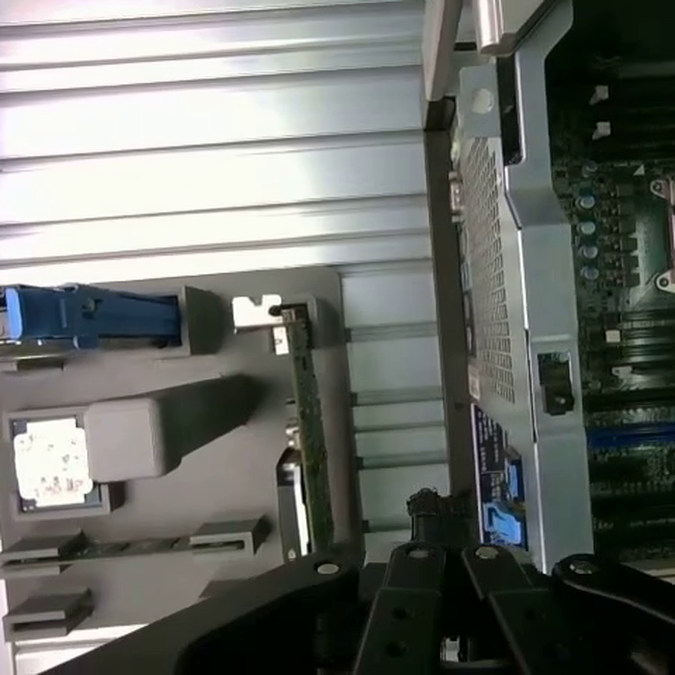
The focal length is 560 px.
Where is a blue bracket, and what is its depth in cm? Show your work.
Location: (83, 315)
Edges: (92, 287), (92, 348)
Size in the image = 348 - 287 = 61 px
Actual size ≈ 2.4 cm
Depth = focal length · actual size / size in the image = 560 · 2.4 / 61 = 22.0 cm
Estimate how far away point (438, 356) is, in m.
0.343
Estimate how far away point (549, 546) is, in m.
0.175
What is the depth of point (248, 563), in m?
0.339
